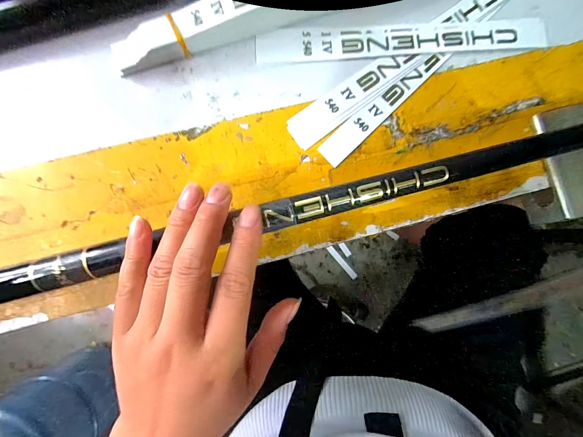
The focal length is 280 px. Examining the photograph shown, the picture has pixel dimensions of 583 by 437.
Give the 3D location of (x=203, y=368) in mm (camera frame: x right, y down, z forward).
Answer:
(-45, 76, 142)

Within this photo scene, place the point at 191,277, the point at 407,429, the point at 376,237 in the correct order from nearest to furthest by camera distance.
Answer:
the point at 191,277 → the point at 407,429 → the point at 376,237

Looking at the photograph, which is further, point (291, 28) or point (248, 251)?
point (291, 28)

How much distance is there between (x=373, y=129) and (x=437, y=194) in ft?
0.228

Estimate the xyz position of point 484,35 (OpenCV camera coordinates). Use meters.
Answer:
(0.153, -0.145, 0.222)

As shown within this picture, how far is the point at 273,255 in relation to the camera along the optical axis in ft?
0.673

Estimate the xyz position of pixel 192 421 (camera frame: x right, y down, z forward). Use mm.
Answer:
(-52, 108, 148)

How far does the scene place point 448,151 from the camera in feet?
0.709

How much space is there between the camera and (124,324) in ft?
0.503

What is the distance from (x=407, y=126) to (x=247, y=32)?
143mm

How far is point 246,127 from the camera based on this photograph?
21.3 cm

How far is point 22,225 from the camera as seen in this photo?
0.201m

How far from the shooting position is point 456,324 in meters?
0.149

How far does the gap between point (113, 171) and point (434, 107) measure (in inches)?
9.84

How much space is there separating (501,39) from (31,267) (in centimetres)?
36.5

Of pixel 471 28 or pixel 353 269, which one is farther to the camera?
pixel 353 269

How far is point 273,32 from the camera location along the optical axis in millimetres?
218

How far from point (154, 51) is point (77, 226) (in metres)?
0.138

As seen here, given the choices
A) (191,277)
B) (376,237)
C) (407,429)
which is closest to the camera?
(191,277)

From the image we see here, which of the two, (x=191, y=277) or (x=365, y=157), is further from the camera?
(x=365, y=157)

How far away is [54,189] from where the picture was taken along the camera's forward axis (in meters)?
0.204

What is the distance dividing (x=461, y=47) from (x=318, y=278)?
0.782 m

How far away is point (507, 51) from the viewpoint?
22.4 cm
